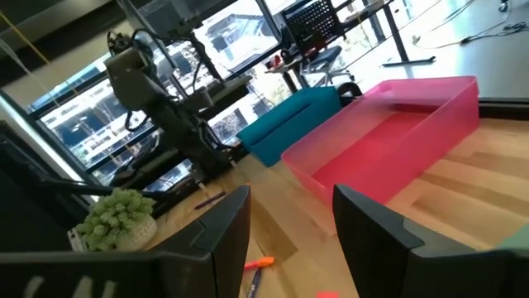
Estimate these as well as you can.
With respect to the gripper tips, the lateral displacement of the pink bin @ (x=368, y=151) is 16 centimetres right.
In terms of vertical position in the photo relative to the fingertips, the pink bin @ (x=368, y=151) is further up.
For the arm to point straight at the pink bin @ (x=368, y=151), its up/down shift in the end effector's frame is 11 centimetres down.
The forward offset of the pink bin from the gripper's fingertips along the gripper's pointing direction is 34 centimetres.
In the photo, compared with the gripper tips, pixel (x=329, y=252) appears lower.
